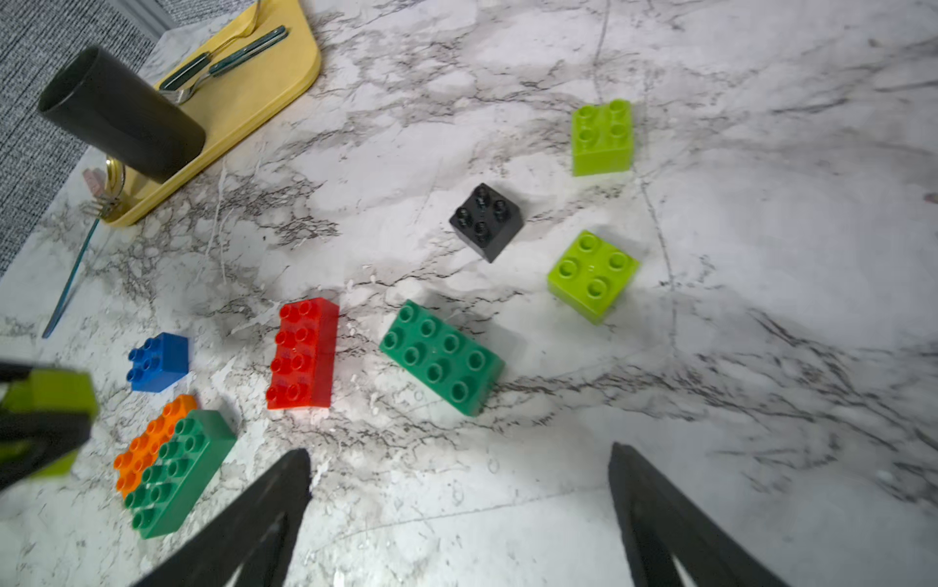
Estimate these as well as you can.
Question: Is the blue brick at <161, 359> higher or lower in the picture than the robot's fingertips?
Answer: higher

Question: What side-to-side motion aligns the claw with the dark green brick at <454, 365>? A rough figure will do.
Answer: left: 3 millimetres

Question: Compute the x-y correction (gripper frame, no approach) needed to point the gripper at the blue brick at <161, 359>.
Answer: left: 229 millimetres and down: 73 millimetres

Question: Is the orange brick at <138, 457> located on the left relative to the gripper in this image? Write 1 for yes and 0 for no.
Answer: 1

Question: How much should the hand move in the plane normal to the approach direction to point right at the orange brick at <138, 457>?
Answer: left: 233 millimetres and down: 124 millimetres

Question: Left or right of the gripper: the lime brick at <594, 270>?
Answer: right

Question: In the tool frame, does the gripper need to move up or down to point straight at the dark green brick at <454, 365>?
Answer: down

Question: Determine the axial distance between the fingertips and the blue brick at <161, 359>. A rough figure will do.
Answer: approx. 137 millimetres

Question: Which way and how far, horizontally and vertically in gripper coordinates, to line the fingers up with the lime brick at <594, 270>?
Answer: right: 67 millimetres and up: 21 millimetres

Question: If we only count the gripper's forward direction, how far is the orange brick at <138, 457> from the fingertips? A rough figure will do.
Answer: approx. 96 millimetres

